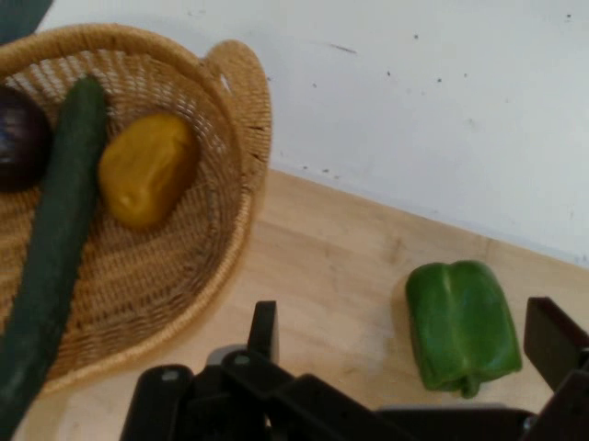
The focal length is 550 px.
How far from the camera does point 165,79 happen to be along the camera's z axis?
1.465 ft

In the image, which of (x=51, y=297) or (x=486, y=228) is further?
(x=486, y=228)

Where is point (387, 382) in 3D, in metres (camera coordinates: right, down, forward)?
(0.066, 0.116, 0.398)

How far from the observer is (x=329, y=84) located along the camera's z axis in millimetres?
494

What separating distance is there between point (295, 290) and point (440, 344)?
12.3 cm

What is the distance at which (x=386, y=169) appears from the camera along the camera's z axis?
0.462 metres

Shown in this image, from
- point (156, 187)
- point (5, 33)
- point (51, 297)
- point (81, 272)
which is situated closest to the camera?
point (51, 297)

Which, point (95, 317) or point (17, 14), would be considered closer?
point (95, 317)

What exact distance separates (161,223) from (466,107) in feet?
0.883

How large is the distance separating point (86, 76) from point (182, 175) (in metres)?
0.121

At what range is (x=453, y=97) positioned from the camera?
0.474 meters

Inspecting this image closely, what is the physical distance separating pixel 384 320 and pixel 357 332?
0.022 meters

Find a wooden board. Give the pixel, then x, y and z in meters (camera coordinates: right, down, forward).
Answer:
[322,277], at (0.021, 0.044, 0.427)

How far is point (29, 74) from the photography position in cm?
45.4

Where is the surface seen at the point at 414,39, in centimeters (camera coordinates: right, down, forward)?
(10.6, -16.1, 49.8)

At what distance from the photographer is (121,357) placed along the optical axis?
1.137 ft

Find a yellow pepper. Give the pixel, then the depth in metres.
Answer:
(147, 167), 0.405 metres

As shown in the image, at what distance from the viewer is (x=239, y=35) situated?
52.3 centimetres

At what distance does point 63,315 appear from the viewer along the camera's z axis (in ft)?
1.217
